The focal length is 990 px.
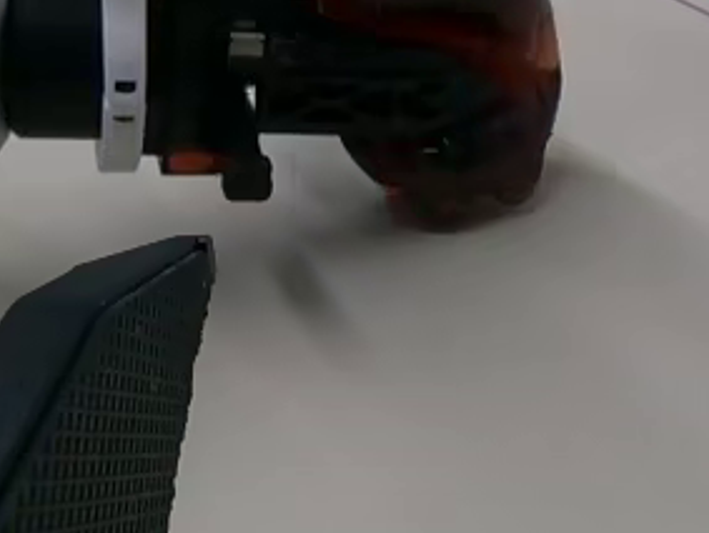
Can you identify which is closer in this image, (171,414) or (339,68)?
(171,414)

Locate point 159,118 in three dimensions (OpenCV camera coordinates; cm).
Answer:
(-5.5, -4.3, 28.3)

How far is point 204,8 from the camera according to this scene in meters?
0.270

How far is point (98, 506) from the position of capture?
7.5 centimetres

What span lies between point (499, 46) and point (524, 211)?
0.227 ft

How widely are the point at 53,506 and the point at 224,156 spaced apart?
0.232 metres

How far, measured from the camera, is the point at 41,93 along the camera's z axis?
277 mm

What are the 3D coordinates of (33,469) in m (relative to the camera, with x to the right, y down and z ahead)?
(-0.020, 0.013, 0.066)

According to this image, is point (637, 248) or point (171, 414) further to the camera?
point (637, 248)

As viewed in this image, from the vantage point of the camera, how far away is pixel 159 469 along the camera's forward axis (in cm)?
9.0

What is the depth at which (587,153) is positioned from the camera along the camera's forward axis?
1.197 ft

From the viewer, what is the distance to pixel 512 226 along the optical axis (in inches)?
13.25

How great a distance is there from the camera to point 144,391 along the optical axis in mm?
85

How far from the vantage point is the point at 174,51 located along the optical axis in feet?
0.897

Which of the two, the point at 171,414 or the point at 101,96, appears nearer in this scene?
the point at 171,414

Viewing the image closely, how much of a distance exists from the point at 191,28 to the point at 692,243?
17.5 cm

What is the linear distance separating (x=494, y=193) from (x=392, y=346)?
0.066 m

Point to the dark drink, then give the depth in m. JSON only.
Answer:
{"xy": [494, 38], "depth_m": 0.293}
